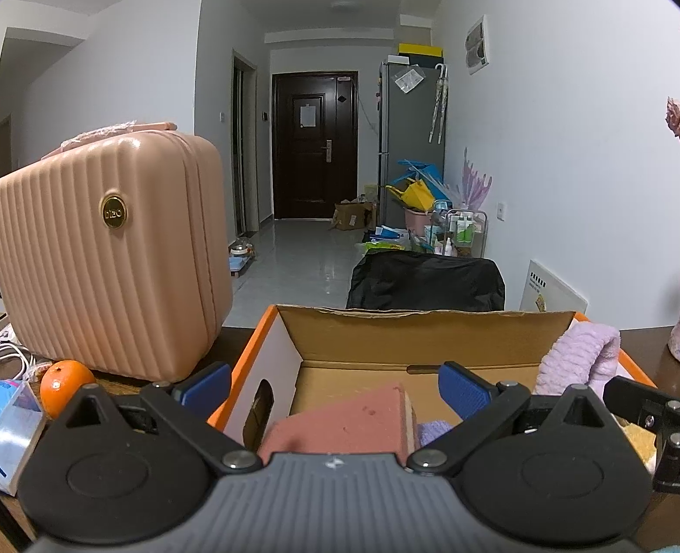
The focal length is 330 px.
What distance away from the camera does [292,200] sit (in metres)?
4.577

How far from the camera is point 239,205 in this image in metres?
3.424

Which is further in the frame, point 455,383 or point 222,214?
point 222,214

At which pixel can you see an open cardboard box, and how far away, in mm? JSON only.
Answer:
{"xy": [407, 328], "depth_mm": 307}

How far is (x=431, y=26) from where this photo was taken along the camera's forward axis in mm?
2551

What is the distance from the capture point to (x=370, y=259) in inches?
41.24

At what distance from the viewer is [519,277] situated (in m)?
1.337

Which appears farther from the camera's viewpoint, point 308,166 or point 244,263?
point 308,166

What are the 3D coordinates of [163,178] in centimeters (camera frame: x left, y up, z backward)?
(13.2, 7.4, -21.2)

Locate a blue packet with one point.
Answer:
[9,433]

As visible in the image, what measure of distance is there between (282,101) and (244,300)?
10.439ft

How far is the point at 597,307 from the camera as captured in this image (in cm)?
77.5

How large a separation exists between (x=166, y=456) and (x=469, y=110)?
2.362 meters

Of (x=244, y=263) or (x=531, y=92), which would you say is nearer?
(x=531, y=92)

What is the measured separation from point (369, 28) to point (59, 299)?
4.517 metres

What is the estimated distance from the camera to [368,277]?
3.470ft

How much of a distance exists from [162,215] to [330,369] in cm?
21.5

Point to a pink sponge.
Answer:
(351, 424)

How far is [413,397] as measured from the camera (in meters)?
0.284

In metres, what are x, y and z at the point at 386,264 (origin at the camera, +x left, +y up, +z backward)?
(-0.151, 0.039, -1.054)

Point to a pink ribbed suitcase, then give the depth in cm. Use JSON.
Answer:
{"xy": [107, 263], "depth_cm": 21.9}
